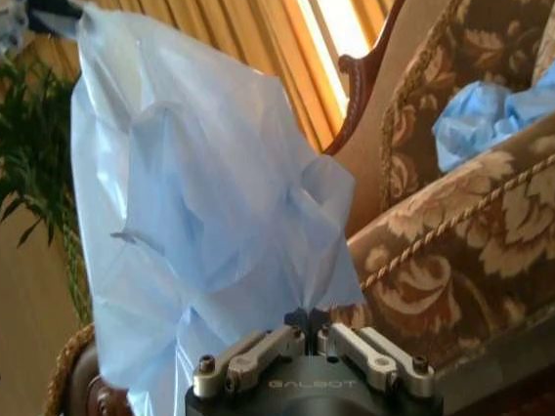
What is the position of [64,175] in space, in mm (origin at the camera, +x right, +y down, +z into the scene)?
(-1100, -126, 1667)

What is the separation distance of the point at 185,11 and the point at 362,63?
1353 mm

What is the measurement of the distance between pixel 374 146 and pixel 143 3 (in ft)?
6.059

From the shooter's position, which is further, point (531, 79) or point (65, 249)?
point (65, 249)

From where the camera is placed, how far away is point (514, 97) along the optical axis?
2.511 ft

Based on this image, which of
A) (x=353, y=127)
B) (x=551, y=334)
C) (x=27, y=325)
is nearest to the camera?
(x=551, y=334)

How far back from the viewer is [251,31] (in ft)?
7.108

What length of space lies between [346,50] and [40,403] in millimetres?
2542

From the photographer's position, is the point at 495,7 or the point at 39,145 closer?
the point at 495,7

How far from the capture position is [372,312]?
574 millimetres

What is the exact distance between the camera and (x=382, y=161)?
120.5cm

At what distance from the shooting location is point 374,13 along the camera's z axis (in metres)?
2.043

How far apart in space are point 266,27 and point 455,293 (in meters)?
1.935

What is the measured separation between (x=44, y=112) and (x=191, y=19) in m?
1.053

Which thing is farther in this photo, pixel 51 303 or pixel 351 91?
pixel 51 303

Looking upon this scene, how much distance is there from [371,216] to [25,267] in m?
2.189

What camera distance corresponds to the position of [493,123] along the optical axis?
33.98 inches

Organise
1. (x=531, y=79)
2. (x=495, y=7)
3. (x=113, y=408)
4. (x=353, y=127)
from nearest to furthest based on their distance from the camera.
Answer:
(x=113, y=408) → (x=531, y=79) → (x=495, y=7) → (x=353, y=127)

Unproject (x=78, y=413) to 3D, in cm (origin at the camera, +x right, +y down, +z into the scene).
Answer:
(-48.5, 37.7, 77.6)

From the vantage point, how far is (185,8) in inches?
88.00

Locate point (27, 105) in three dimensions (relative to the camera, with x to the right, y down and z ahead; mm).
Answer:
(-1226, -376, 1590)

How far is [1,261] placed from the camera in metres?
1.983

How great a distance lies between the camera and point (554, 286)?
496 millimetres
